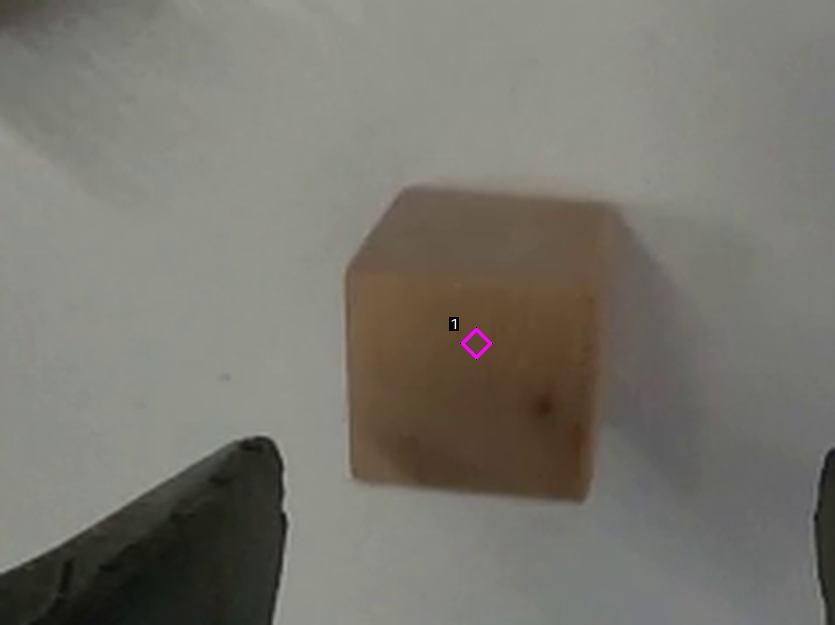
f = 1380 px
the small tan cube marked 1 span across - 3.1cm
